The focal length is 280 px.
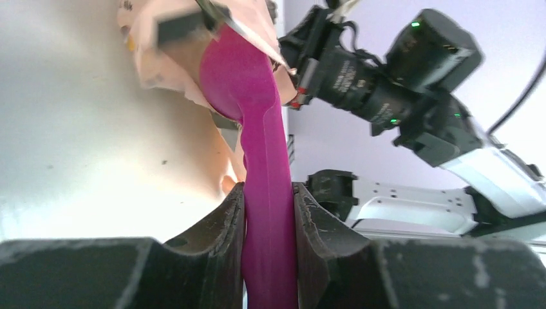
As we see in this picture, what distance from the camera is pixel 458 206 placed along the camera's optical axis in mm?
439

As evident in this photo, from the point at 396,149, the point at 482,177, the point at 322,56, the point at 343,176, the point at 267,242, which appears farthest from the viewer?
the point at 396,149

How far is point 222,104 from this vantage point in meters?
0.163

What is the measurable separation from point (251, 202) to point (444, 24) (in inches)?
9.37

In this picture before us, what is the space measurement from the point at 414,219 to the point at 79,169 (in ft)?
1.508

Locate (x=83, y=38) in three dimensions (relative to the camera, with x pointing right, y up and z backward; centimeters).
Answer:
(-9.8, 6.0, -14.0)

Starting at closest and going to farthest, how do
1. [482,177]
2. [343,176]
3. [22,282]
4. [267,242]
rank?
[22,282], [267,242], [482,177], [343,176]

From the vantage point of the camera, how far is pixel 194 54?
0.160m

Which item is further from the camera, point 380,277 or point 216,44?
point 216,44

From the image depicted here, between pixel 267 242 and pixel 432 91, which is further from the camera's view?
pixel 432 91

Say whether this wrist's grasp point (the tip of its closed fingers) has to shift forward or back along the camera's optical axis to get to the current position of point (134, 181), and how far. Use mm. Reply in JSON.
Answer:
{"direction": "forward", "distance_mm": 29}

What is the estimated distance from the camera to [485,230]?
41.9 centimetres

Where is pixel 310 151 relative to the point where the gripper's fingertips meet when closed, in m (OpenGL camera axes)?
(0.107, 0.029, -0.653)

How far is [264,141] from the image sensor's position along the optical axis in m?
0.138

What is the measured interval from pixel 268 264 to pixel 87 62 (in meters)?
0.136

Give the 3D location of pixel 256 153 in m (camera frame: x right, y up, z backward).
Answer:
(-0.009, 0.001, -0.135)

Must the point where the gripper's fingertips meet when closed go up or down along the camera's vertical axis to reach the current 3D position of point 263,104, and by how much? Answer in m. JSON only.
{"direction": "up", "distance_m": 0.045}

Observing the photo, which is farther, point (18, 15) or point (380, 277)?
point (18, 15)

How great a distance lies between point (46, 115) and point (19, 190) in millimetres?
34

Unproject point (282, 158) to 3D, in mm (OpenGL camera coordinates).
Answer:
(4, -1, -135)

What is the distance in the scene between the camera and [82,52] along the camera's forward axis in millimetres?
140

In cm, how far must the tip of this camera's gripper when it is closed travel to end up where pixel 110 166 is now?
9.5

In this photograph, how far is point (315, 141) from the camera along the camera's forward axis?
79.0 cm

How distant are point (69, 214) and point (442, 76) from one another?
300mm

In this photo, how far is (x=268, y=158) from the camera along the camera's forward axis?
0.132 metres

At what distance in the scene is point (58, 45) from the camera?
5.03 inches

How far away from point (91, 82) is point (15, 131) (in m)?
0.045
